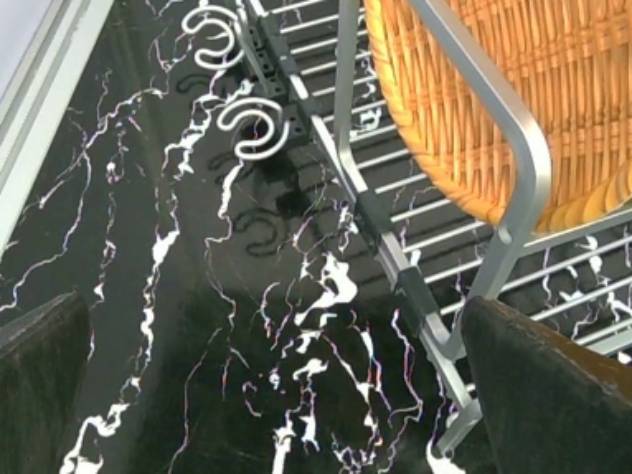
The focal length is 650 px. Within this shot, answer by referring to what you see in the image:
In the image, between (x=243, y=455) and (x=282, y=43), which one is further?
(x=282, y=43)

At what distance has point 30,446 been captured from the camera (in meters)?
0.11

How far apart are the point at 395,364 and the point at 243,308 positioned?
4.18 inches

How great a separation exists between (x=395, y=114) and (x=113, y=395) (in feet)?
0.81

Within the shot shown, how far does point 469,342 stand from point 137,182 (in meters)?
0.38

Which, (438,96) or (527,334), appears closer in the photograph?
(527,334)

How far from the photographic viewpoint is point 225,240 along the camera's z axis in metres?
0.46

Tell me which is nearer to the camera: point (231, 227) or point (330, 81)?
point (231, 227)

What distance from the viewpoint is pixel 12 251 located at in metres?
0.45

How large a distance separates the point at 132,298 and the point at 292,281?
0.11 m

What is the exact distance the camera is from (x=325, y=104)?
480mm

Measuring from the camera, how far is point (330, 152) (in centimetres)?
41.8

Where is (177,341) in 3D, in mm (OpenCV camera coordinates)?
(-91, 68, 418)

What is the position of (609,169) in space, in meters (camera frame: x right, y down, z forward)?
(0.089, -0.021, 0.197)

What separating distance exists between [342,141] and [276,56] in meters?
0.10

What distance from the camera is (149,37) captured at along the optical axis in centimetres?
55.7

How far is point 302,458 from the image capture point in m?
0.39

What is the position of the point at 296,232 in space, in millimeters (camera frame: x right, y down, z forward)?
(-15, -4, 463)

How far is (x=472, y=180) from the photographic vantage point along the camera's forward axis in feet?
0.88

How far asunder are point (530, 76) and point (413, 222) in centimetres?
25.1

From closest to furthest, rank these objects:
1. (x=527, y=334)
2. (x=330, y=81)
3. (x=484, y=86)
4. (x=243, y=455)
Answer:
(x=527, y=334) → (x=484, y=86) → (x=243, y=455) → (x=330, y=81)

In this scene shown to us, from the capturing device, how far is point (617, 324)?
0.43 m

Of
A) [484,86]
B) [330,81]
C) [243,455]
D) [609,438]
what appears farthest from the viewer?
[330,81]
